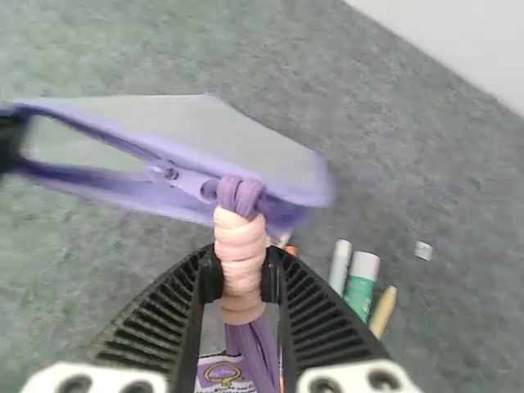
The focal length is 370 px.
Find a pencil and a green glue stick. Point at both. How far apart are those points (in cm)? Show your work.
Pencil: at (386, 303), depth ≈ 31.5 cm
Green glue stick: at (364, 265), depth ≈ 31.2 cm
Offset across the image ≈ 3.8 cm
Depth offset = 31.5 - 31.2 = 0.3 cm
Distance = √(offset across the image² + depth offset²) = √(3.8² + 0.3²) = 3.8 cm
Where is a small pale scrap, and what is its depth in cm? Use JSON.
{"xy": [422, 249], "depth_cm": 33.3}
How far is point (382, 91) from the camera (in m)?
0.375
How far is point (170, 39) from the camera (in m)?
0.376
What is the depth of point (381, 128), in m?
0.364
